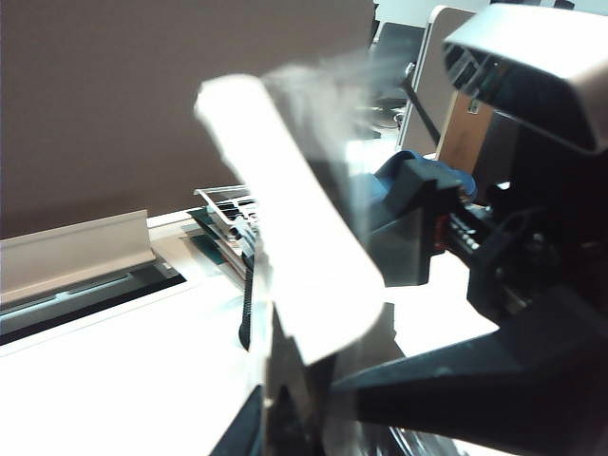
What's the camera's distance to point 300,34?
63.3 cm
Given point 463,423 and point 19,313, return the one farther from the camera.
point 19,313
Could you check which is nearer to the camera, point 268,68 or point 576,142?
point 576,142
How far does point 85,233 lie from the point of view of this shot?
50.6 cm
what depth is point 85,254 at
51.2 cm
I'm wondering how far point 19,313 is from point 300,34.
50.3 cm
